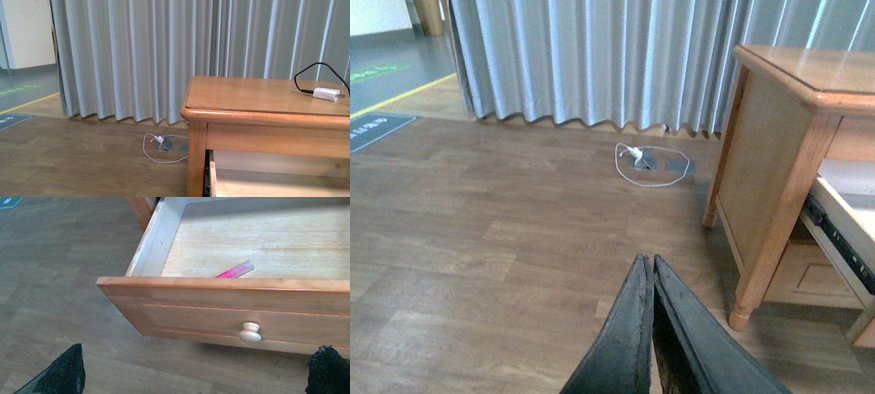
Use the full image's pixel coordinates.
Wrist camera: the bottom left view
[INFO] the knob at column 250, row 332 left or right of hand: Right.
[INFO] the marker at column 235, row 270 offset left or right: Right 87 mm.
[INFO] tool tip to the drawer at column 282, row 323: 238 mm.
